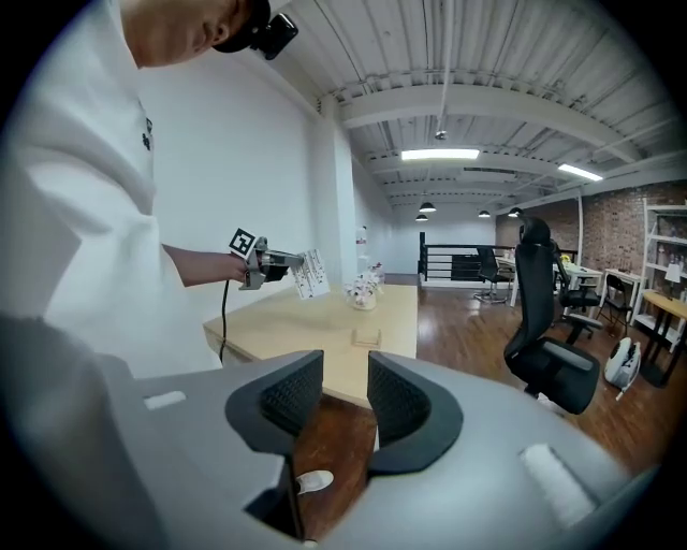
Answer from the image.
The surface at <349, 234> is it farther from camera than the surface at <488, 216>? Answer yes or no. No.
Of the point at <366, 337> and the surface at <306, 289>, which lies nearer to the camera? The surface at <306, 289>.
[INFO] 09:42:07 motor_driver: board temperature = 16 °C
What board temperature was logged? The logged board temperature was 16 °C.
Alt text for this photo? A person in a white top uses a hand-held gripper to hold a white printed sheet over a light wooden table in an open office.
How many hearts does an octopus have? Three hearts
Distance of the point at <309, 272> from the lens? 42.5 centimeters.
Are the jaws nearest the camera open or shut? The jaws nearest the camera are open.
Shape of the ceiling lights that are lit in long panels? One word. Rectangular
Depth check: is the surface at <204, 250> in front of the surface at <464, 219> from the camera's point of view? Answer yes or no. Yes.
